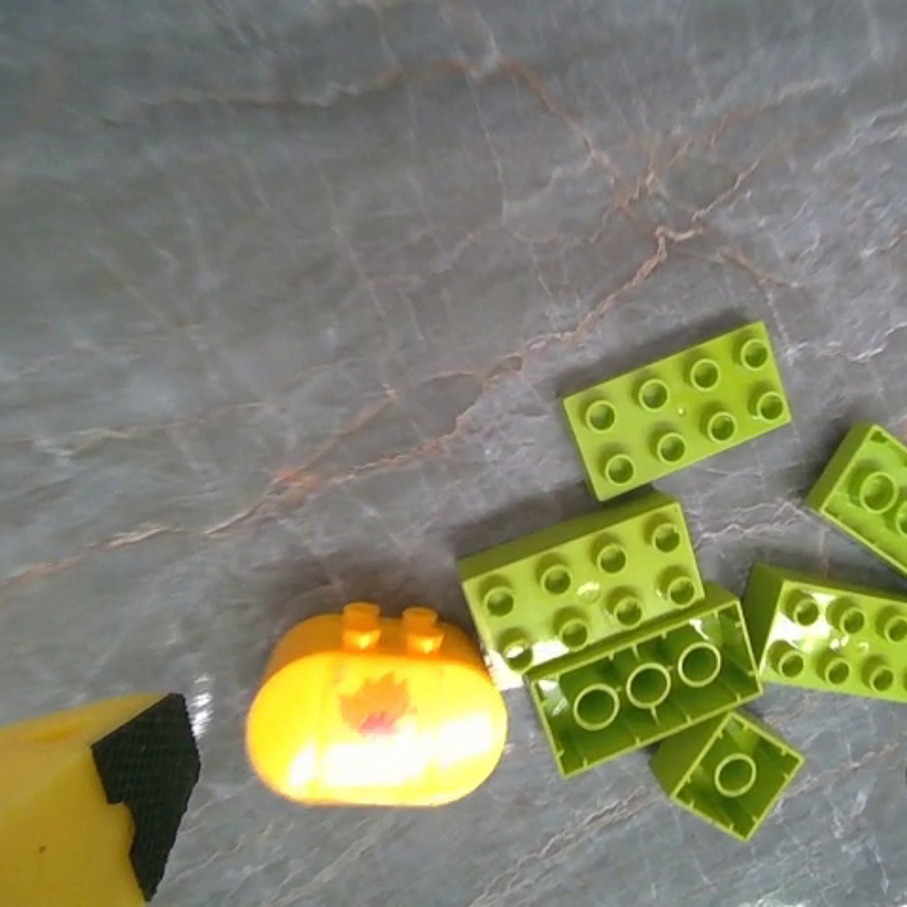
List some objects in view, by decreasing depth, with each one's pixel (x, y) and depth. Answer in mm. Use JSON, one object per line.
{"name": "green toy brick", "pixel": [730, 771], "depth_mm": 224}
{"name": "green toy brick", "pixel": [647, 684], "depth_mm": 214}
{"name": "green toy brick", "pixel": [647, 424], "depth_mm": 210}
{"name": "green toy brick", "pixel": [554, 592], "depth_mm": 198}

